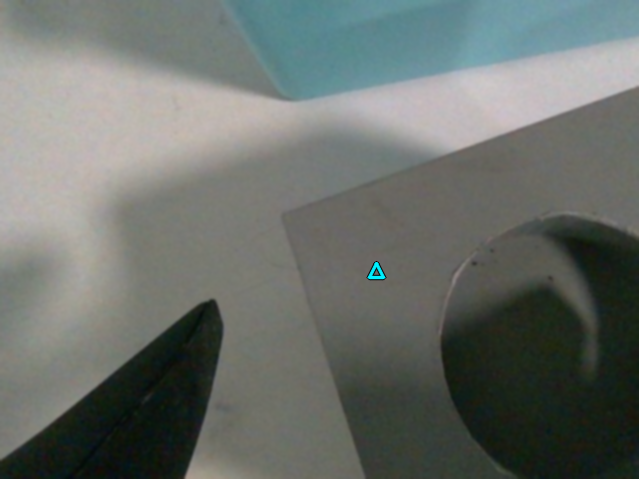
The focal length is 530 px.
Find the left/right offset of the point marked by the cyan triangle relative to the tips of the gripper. 0.9 cm to the left.
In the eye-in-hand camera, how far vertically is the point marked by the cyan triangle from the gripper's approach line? 0.8 cm up.
